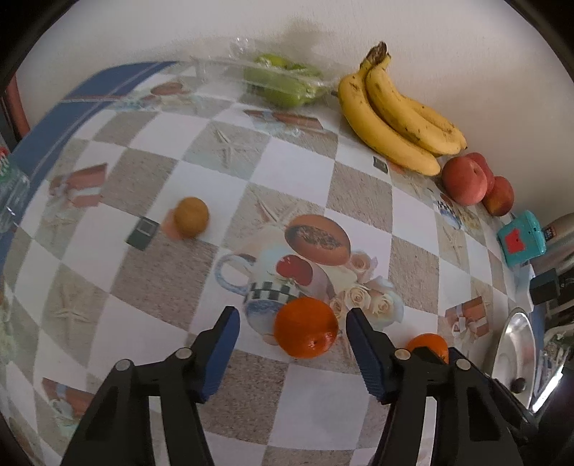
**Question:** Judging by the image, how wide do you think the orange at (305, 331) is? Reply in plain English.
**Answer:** Somewhere near 0.03 meters.

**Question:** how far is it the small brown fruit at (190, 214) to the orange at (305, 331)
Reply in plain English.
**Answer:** 0.10 meters or so.

